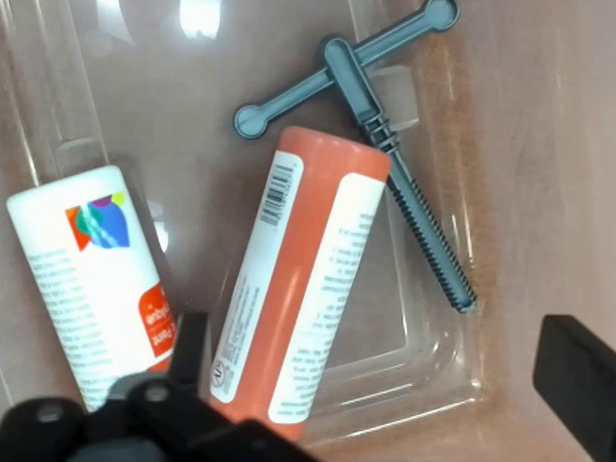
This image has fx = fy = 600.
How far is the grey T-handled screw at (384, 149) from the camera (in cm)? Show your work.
True span: about 15.1 cm
Opposite edges: (329, 38), (465, 311)
Span in the image = sqrt((465 - 329)^2 + (311 - 38)^2) = 305 px
Distance from the camera = focal length * true span / span in the image = 600 * 15.1 / 305 = 29.7 cm
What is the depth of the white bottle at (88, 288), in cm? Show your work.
True span: about 5.0 cm
Opposite edges: (46, 304), (153, 264)
Span in the image = sqrt((153 - 46)^2 + (304 - 264)^2) = 114 px
Distance from the camera = focal length * true span / span in the image = 600 * 5.0 / 114 = 26.3 cm
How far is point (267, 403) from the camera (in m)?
0.277
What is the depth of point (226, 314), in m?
0.311
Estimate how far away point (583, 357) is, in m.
0.137
